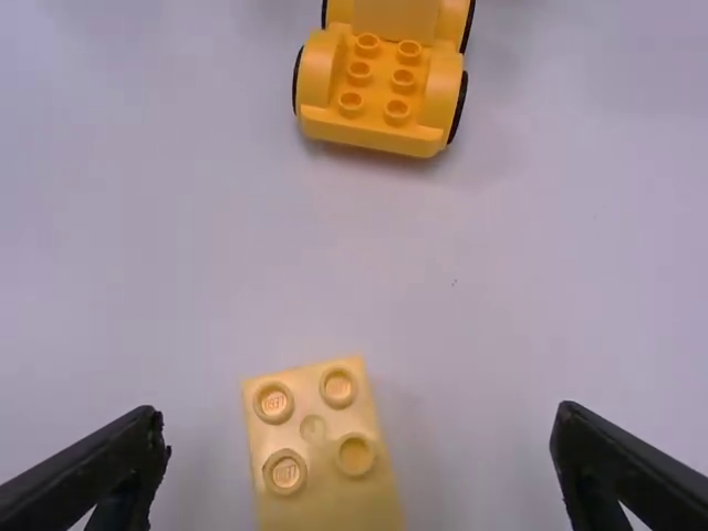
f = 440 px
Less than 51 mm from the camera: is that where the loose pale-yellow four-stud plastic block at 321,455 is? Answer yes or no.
no
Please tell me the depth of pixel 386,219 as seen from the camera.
154 mm
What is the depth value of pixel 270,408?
104 mm
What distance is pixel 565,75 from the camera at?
192 mm
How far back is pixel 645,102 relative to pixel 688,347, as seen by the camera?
50 mm
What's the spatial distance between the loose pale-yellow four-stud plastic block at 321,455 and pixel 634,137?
175 mm
